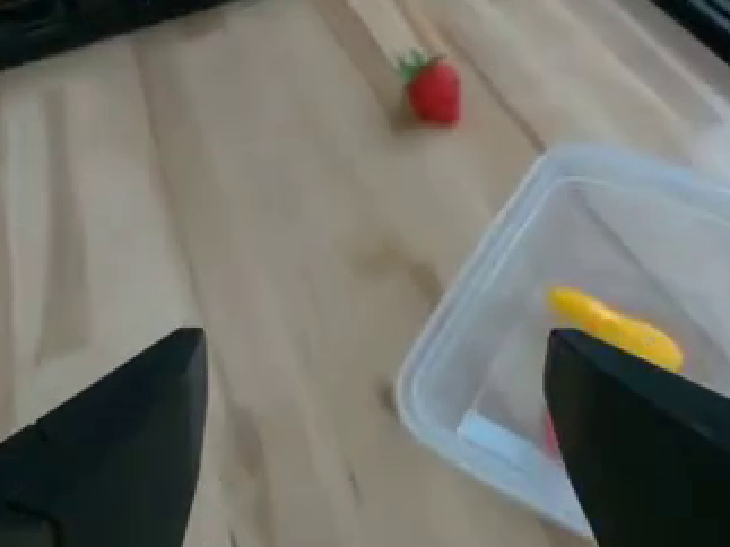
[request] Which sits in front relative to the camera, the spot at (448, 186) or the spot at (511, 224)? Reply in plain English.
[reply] The spot at (511, 224) is in front.
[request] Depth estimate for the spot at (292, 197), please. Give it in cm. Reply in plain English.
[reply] Maybe 42.4 centimetres.
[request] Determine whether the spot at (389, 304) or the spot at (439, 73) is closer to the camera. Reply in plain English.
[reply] The spot at (389, 304) is nearer the lens.
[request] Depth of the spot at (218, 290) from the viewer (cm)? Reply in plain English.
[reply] Its depth is about 38.8 centimetres.
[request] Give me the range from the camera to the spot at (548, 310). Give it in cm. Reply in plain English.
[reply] The spot at (548, 310) sits about 36.1 centimetres away.
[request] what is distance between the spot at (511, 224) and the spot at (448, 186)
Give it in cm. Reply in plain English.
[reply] About 9.6 centimetres.
